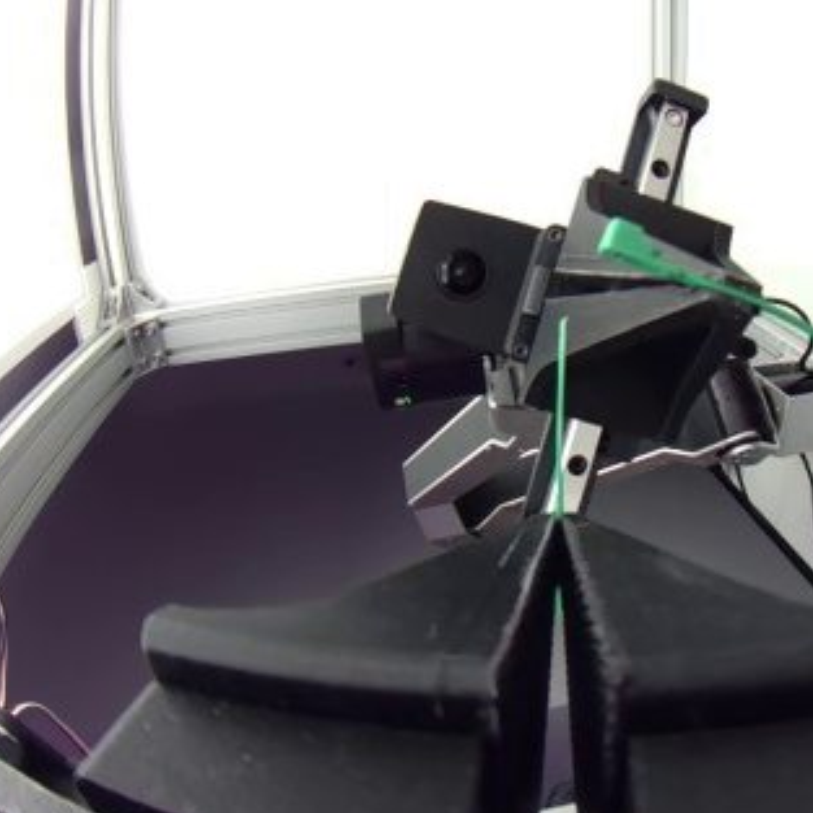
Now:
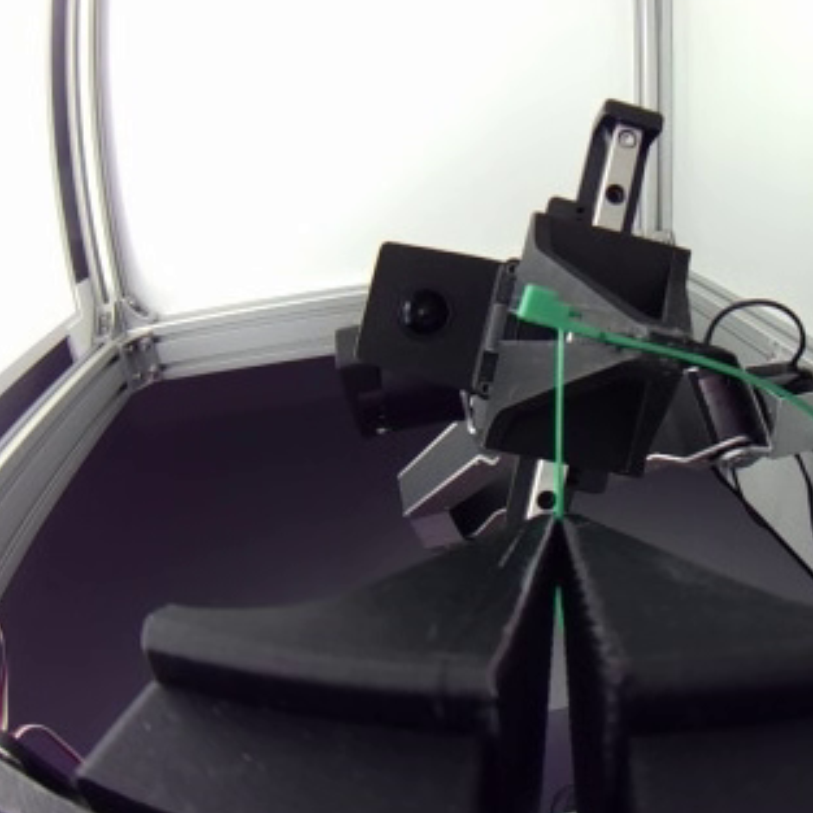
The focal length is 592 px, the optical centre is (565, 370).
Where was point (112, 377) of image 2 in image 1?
[118, 361]
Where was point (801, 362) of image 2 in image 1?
[809, 362]
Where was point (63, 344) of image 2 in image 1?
[68, 326]
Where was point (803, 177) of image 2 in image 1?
out of view
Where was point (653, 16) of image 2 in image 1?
[668, 17]
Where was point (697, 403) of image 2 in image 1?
[707, 398]
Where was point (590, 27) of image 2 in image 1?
[606, 25]
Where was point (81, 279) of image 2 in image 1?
[89, 262]
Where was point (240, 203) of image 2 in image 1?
[251, 191]
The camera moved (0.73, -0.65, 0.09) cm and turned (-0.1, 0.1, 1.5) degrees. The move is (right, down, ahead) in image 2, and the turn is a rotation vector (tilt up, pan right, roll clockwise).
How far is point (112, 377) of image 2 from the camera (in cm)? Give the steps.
Same point in image 1: (118, 361)
Lens distortion: too large to triangulate
Estimated depth: about 58.0 cm
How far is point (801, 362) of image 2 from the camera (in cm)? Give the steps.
Same point in image 1: (809, 362)
Lens distortion: too large to triangulate
Estimated depth: about 49.5 cm
